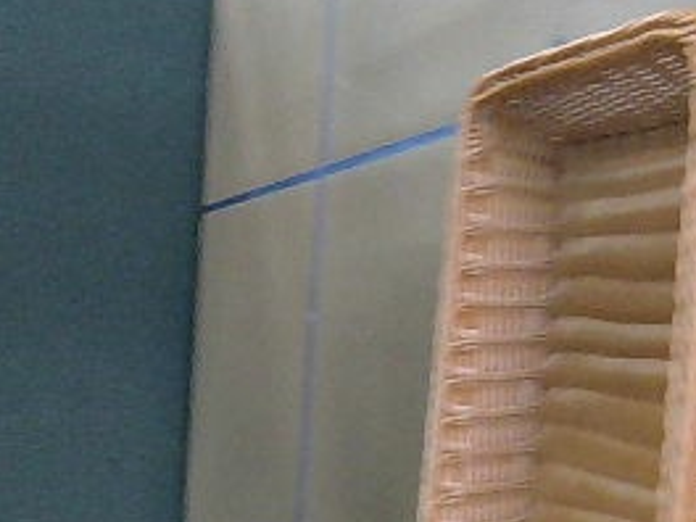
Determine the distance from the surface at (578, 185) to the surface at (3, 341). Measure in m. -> Approximately 0.905 m
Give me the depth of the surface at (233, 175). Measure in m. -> Approximately 1.412 m
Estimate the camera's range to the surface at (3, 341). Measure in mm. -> Approximately 1437 mm
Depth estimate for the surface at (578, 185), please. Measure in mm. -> Approximately 726 mm
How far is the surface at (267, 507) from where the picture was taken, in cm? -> Approximately 122.3 cm
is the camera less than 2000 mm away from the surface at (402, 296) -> Yes
